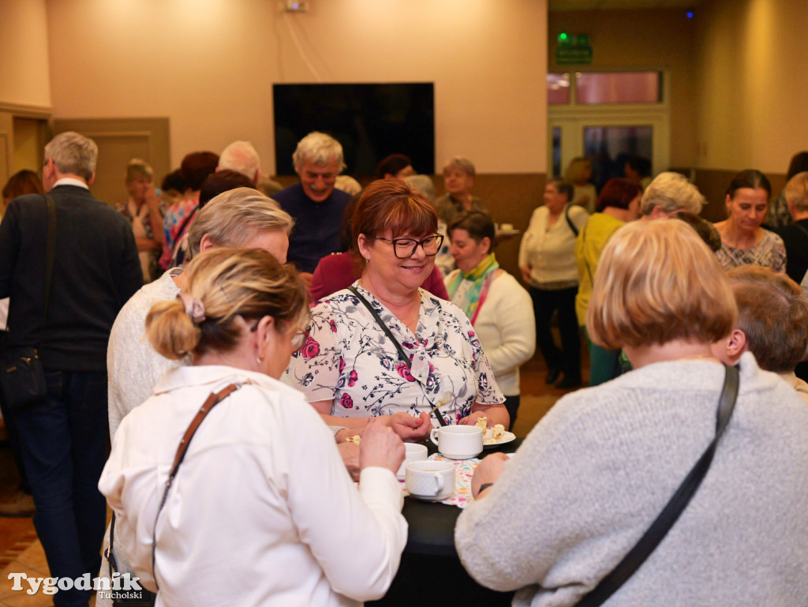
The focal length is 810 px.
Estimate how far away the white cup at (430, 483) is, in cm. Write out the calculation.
Edges: (405, 480), (455, 480)
Real span: about 10.5 cm
Span in pixels = 455 - 405 = 50 px
Distance from the camera = focal length * real span / span in pixels = 810 * 10.5 / 50 = 170.1 cm
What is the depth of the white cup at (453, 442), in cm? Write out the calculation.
Edges: (430, 439), (483, 439)
Real span: about 12.6 cm
Span in pixels = 483 - 430 = 53 px
Distance from the camera = focal length * real span / span in pixels = 810 * 12.6 / 53 = 192.6 cm
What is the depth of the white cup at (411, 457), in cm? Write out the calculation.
Edges: (413, 442), (402, 482)
Real span: about 9.5 cm
Span in pixels = sqrt((413 - 402)^2 + (482 - 442)^2) = 41 px
Distance from the camera = focal length * real span / span in pixels = 810 * 9.5 / 41 = 187.7 cm
